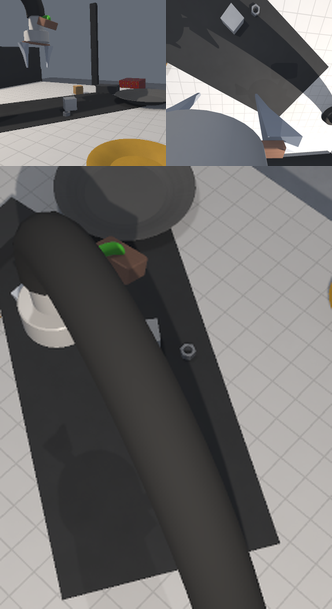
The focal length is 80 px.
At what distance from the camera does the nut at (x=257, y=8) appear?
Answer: 7.8 inches
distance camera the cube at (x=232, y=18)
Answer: 6.9 inches
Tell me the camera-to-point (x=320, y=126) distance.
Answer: 15.6 inches
